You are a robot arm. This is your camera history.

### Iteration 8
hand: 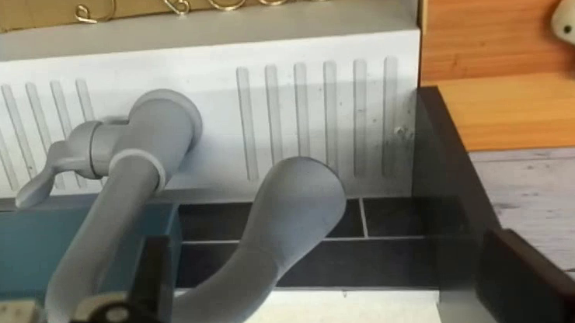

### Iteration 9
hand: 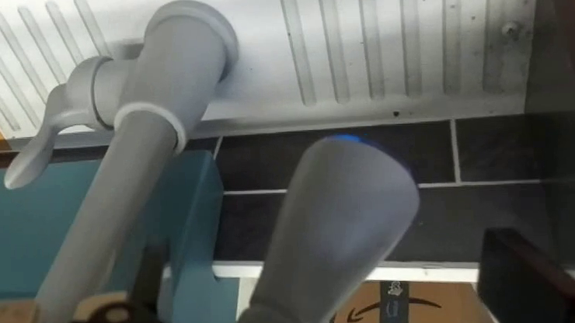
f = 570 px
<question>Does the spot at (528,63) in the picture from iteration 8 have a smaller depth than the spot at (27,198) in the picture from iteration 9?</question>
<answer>no</answer>
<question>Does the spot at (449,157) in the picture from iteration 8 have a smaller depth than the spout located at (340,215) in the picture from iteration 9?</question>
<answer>no</answer>

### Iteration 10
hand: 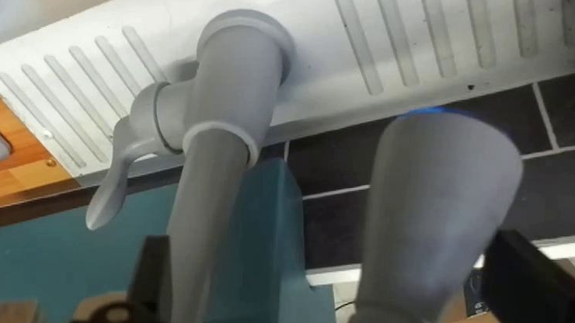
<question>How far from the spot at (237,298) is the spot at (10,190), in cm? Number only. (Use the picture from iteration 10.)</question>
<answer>26.9</answer>
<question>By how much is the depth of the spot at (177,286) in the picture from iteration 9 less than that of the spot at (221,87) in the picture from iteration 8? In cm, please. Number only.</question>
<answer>14.9</answer>
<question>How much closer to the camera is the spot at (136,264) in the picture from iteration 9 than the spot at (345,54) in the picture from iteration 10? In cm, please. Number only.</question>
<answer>6.5</answer>
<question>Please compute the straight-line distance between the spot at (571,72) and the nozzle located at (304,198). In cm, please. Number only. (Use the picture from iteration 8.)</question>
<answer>21.6</answer>
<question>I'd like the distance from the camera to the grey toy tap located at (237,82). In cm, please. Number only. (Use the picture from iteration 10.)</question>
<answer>27.0</answer>
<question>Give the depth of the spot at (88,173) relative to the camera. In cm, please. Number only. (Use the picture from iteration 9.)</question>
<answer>30.3</answer>
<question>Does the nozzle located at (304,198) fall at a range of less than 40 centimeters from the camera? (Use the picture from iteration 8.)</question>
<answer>yes</answer>
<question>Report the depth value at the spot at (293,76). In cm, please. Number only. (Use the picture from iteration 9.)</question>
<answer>32.2</answer>
